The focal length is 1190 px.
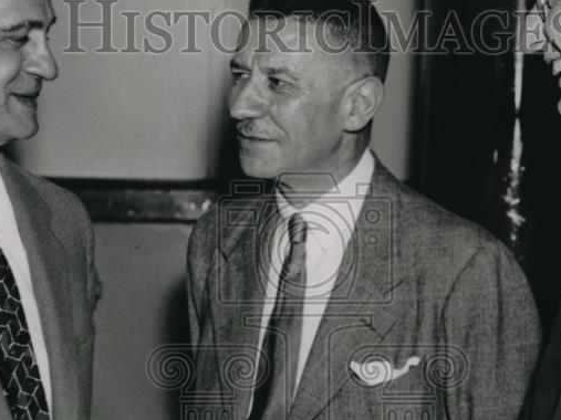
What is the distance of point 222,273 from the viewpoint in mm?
1855

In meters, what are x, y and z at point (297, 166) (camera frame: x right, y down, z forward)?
(0.03, -0.07, 1.84)

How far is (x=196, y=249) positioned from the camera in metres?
1.86

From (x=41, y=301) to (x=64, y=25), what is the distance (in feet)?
1.42

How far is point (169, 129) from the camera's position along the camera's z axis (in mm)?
1878

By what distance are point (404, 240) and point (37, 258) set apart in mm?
571

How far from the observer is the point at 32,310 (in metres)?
1.84

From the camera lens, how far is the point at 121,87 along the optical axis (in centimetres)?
188

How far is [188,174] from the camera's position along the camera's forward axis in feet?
6.14

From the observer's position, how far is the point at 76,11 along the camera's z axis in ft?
6.15

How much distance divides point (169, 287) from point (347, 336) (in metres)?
0.29

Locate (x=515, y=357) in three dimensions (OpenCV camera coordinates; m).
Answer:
(0.36, 0.22, 1.79)

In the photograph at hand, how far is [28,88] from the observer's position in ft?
6.09

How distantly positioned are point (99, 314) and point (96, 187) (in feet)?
0.66

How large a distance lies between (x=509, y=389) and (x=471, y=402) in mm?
61

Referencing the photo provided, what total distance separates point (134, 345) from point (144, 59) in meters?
0.45

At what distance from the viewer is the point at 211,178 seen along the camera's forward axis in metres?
1.87

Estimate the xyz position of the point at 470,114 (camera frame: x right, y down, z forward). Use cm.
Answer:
(30, -15, 185)
